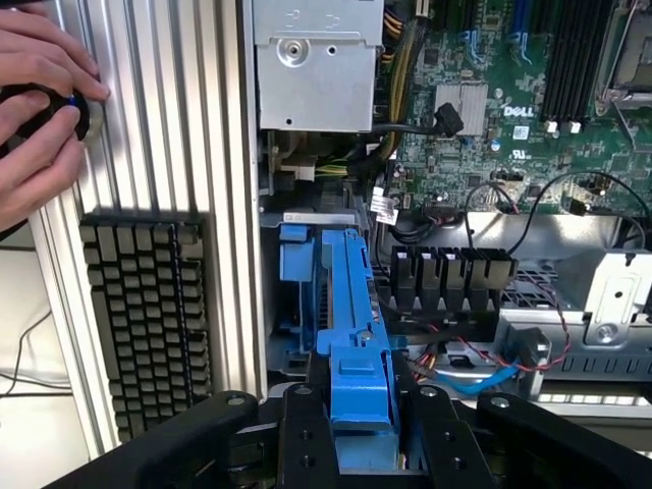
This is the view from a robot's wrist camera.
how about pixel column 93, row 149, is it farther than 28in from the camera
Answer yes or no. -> No.
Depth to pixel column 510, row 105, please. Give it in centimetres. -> 35.5cm.
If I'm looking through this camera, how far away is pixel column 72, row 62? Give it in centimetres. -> 34.0cm.
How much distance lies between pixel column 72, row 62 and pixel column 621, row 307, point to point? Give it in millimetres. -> 510mm.
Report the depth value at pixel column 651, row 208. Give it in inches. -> 15.1in.
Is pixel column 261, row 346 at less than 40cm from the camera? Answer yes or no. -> Yes.
